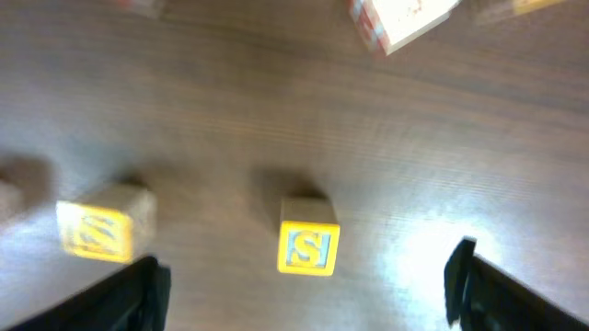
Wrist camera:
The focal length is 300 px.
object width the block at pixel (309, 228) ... 29 millimeters
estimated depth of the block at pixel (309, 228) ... 148 millimeters
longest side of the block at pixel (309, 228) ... 42 millimeters
